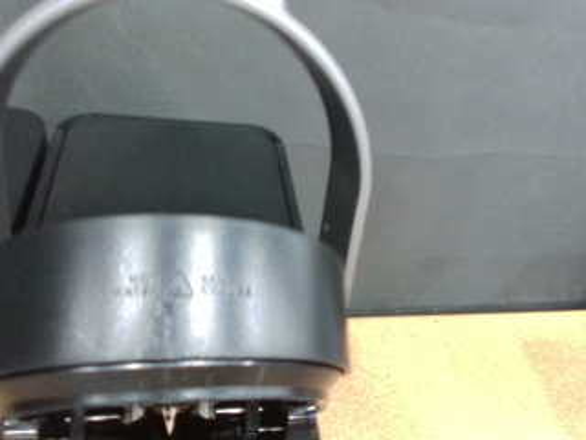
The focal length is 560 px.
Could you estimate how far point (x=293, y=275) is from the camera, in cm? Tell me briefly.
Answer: Estimated at 14.1 cm.
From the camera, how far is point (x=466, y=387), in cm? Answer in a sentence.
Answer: I'd say 59.0 cm.
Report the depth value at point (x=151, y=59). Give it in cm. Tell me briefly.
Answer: About 42.6 cm.
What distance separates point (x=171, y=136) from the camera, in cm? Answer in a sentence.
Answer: The camera is 30.1 cm from point (x=171, y=136).
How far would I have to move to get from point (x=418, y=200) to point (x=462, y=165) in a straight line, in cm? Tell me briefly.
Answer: About 5.6 cm apart.
